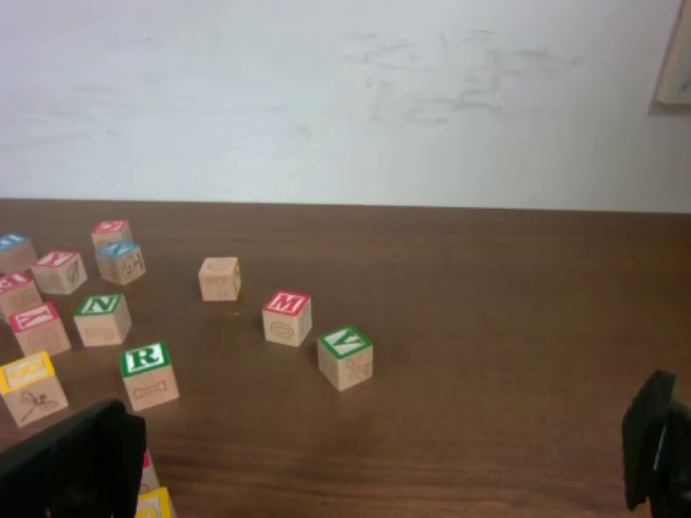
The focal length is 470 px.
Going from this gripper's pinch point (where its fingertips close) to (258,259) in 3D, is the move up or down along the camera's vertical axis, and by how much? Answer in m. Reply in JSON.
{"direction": "up", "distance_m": 0.034}

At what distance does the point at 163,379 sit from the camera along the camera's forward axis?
0.321 metres

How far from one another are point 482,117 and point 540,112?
2.72 inches

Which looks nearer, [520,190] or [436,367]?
[436,367]

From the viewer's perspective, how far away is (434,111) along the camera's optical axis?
563mm

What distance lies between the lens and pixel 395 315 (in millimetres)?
413

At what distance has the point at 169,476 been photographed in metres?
0.277

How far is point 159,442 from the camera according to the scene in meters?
0.299

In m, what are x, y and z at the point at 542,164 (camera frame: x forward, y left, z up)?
(0.587, -0.251, 0.121)

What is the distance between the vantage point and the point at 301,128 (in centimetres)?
58.4

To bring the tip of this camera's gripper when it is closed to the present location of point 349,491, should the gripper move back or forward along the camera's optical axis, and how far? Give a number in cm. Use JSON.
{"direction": "forward", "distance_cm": 17.2}

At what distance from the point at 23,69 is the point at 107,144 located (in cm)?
12.1

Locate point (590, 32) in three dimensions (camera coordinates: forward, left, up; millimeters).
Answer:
(509, -275, 254)

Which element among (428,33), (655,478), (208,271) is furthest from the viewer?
(428,33)

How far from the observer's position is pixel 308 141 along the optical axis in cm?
59.1

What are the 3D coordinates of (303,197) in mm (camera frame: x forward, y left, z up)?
(630, 57, 82)

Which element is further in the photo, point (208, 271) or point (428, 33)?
point (428, 33)

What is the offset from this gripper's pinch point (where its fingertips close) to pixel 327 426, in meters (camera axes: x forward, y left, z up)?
(0.213, 0.015, -0.076)

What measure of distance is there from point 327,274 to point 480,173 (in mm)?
260

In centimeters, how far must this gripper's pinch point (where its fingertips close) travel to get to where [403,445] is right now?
21.8

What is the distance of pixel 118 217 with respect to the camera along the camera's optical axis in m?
0.600

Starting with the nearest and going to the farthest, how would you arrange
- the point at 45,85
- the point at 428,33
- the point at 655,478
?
the point at 655,478 → the point at 428,33 → the point at 45,85

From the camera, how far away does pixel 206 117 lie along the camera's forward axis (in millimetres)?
584

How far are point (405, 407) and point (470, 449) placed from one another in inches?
2.01

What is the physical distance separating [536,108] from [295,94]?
0.952 feet
